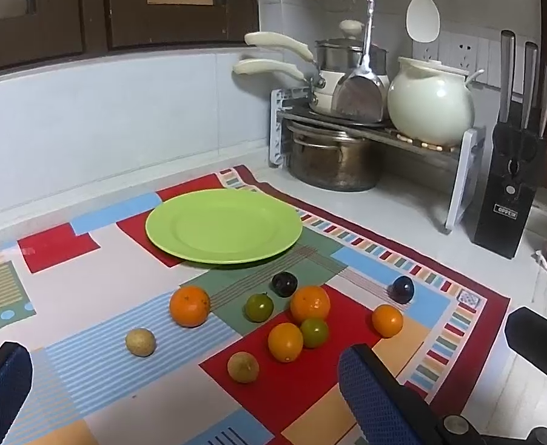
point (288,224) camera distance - 52.6 cm
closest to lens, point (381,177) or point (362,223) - point (362,223)
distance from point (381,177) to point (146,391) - 65.9 cm
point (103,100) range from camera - 48.9 cm
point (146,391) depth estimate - 27.5 cm
